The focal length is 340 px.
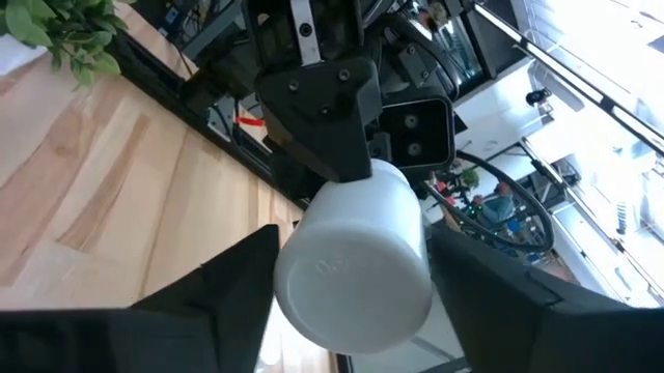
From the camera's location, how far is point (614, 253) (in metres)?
3.791

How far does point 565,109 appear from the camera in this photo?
165.10 inches

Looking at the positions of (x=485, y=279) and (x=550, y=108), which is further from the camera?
(x=550, y=108)

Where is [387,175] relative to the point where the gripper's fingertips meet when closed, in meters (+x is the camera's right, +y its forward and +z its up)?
(0.011, 0.016, 0.022)

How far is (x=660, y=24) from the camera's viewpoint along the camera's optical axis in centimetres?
238.9

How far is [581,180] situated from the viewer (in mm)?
4040

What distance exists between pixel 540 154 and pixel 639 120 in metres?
1.787

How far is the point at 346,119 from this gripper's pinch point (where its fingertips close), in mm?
47

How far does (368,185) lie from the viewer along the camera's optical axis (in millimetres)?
112

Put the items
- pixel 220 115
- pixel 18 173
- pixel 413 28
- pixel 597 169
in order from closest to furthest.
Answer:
pixel 413 28 → pixel 18 173 → pixel 220 115 → pixel 597 169

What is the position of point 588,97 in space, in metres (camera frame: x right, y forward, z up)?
(2.193, 2.816, 0.729)

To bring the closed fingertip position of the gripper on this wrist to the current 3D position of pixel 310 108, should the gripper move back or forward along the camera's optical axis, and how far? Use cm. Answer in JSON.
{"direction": "forward", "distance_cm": 3.4}

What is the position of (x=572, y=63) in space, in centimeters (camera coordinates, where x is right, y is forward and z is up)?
(233.6, 320.3, 115.8)

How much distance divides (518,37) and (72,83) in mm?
4186

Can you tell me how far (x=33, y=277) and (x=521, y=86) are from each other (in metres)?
5.633

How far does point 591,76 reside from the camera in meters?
3.007

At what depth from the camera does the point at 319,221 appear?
85 mm

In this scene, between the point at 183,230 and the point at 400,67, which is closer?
the point at 400,67

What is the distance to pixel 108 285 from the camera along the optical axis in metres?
0.317

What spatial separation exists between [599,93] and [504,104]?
2208mm

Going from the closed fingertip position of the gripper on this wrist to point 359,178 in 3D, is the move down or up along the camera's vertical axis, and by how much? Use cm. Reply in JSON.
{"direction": "up", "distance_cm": 2.1}

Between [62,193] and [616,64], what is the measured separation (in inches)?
149.53

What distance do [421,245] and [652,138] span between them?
3306mm

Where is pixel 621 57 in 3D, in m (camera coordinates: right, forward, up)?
(2.414, 2.749, 1.044)

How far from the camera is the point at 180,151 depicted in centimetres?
49.8

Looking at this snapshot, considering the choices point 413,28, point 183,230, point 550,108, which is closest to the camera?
point 413,28

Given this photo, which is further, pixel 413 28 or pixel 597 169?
pixel 597 169
